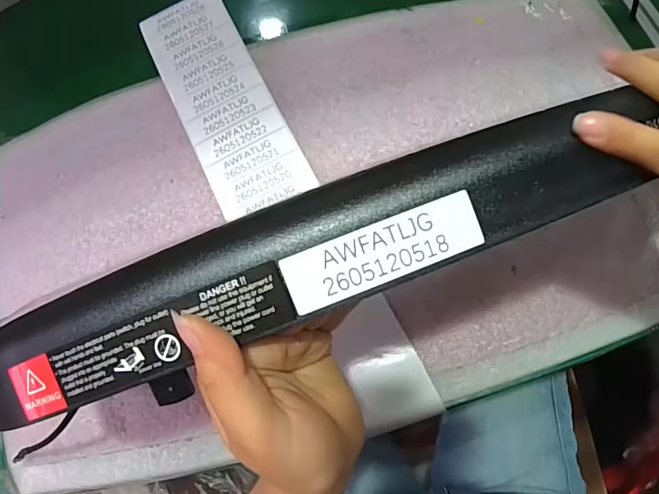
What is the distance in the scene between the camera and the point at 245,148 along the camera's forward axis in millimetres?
385

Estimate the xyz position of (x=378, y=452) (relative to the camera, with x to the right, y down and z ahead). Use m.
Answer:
(0.055, 0.238, 0.539)

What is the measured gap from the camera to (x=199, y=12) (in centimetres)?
39.7

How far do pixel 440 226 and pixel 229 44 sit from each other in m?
0.306

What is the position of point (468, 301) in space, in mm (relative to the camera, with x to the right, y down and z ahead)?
(95, 37, 330)

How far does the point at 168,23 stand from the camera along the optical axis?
394 mm

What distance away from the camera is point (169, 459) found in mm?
326

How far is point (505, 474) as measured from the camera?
49.3cm

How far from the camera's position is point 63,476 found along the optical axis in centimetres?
33.1

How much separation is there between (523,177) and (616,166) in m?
0.041

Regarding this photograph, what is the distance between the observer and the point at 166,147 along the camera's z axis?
0.393 metres

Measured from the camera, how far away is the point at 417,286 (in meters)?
0.328

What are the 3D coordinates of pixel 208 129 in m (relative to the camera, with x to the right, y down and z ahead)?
(-0.099, -0.096, 0.390)

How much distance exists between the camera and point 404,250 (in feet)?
0.560
